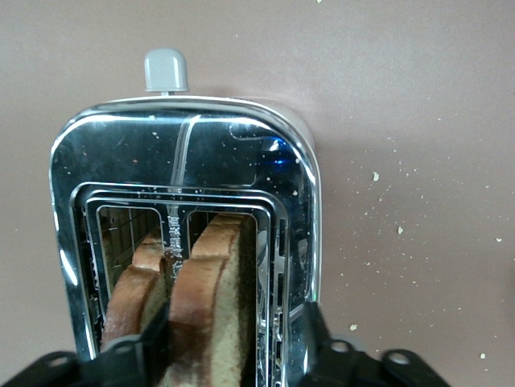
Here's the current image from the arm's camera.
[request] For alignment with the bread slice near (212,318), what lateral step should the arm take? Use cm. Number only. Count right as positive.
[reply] -1.0
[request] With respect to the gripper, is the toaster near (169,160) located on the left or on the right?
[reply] left
